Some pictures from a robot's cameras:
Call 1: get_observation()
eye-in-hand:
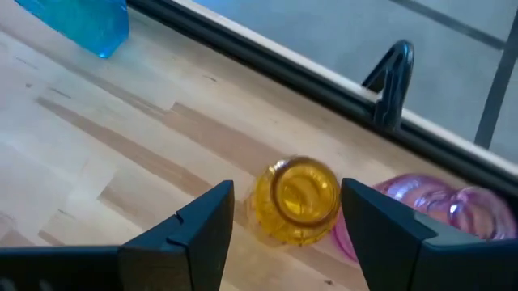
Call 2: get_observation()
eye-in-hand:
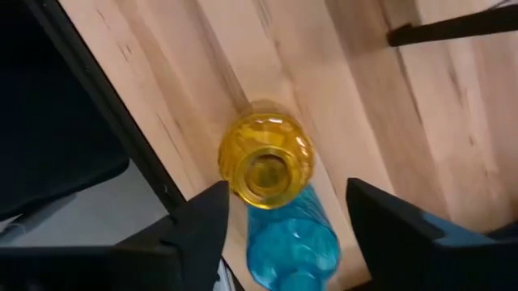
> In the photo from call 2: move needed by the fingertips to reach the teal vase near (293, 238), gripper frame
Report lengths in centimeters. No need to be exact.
right by 1, down by 5, forward by 3
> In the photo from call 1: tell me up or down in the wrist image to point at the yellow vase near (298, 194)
down
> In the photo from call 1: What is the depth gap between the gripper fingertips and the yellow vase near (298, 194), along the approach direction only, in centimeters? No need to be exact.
3
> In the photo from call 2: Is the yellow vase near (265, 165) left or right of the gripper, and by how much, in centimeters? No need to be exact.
left by 1
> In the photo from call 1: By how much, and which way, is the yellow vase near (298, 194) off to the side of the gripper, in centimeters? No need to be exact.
right by 1
